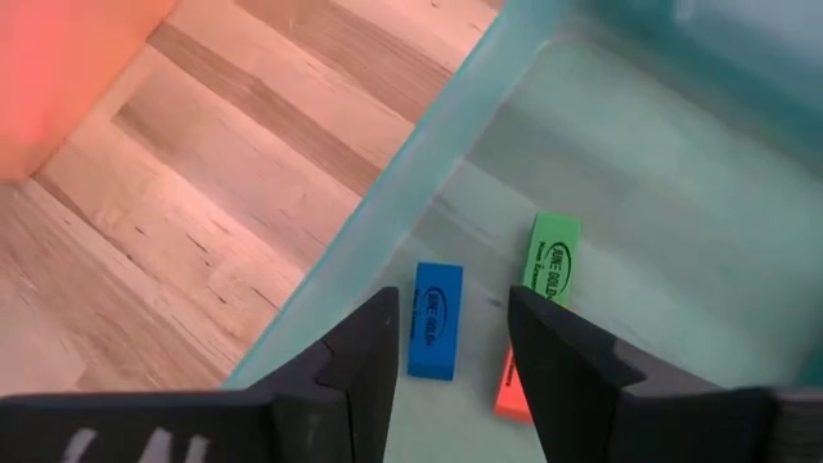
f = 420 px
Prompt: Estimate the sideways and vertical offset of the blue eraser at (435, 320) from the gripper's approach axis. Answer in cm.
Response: 0.4 cm to the left, then 4.2 cm down

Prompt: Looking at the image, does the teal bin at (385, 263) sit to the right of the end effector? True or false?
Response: false

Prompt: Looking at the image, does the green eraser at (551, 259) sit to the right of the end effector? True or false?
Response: true

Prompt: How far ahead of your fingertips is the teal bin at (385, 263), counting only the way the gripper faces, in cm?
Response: 8.0 cm

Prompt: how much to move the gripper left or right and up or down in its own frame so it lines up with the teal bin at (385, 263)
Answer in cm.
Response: 2.7 cm to the left, then 2.5 cm down

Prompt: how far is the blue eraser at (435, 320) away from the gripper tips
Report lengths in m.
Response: 0.072 m

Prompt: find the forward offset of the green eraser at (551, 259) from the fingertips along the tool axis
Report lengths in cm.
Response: 6.9 cm

